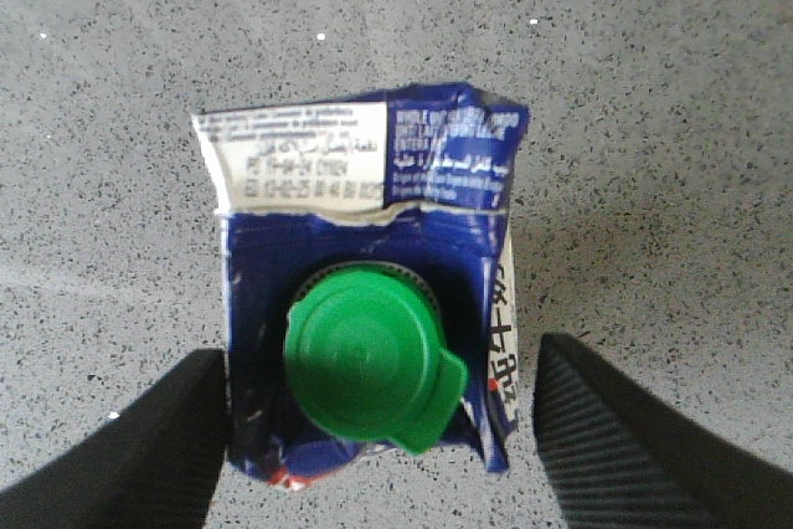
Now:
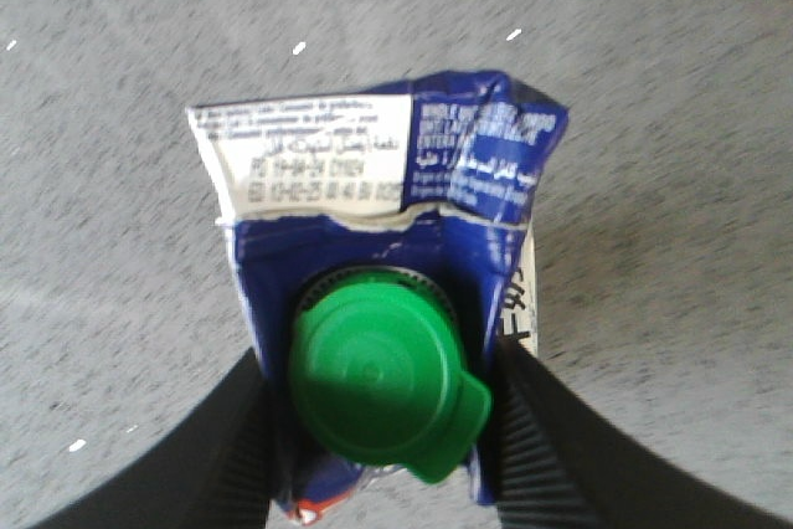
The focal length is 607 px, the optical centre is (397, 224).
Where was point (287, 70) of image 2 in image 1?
[309, 58]
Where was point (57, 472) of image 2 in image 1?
hidden
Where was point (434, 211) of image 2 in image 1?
moved
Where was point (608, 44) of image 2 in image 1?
[630, 29]
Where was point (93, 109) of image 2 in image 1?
[122, 97]
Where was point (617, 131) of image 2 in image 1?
[639, 114]
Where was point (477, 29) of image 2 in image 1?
[499, 16]
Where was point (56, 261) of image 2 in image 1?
[85, 244]
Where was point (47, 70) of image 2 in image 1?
[78, 59]
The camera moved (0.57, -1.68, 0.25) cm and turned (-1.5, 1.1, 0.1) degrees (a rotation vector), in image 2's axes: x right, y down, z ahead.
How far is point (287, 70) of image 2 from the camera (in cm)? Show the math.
Match in image 1: (309, 58)
Lens distortion: small
With the camera's turn undone = (309, 58) rotated by (1.5, -1.1, -0.1) degrees = (296, 40)
Disparity in y = 40 - 70 = -30 px
Pixels from centre = 40 - 224 = -184 px
Depth = (focal length · move down - pixels from centre · move ahead) / disparity = (607 · (-1.68) - (-184) · 0.25) / (-30) = (-1019.76 - (-46)) / (-30) = -973.76 / (-30) = 32.5 cm
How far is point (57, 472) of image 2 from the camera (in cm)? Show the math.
Match in image 1: hidden, so can't triangulate
Estimated depth ≈ 30.3 cm
